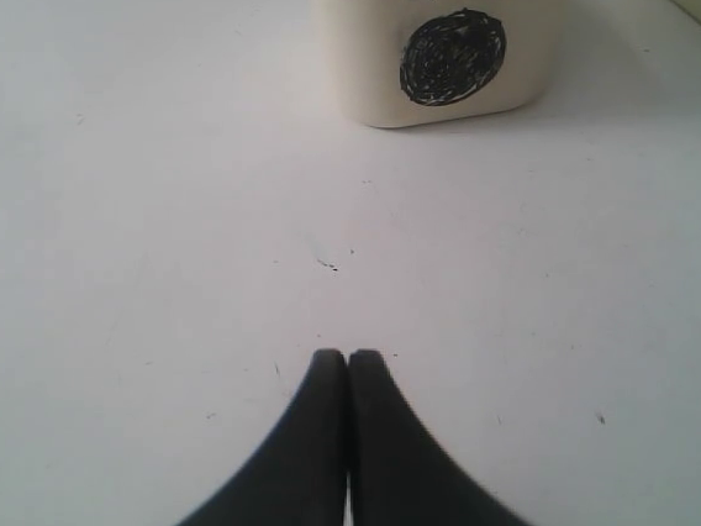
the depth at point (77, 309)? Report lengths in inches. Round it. 12 in, roughly.
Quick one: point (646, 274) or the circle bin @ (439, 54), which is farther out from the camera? The more distant is the circle bin @ (439, 54).
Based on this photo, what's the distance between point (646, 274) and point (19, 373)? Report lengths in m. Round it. About 0.30 m, straight-line.
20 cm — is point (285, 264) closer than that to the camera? no
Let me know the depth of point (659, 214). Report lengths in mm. Roughly 335 mm.
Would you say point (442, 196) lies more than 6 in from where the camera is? yes
